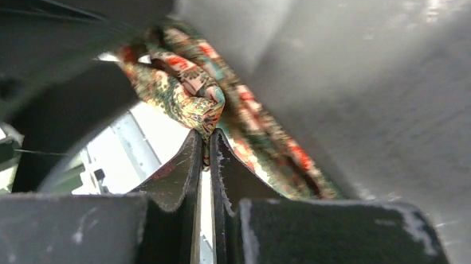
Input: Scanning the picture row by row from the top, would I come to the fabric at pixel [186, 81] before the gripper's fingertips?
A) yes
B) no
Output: A
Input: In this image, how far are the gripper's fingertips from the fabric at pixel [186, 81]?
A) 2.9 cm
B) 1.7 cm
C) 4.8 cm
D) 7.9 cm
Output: A
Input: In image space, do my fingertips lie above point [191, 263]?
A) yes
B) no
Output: A
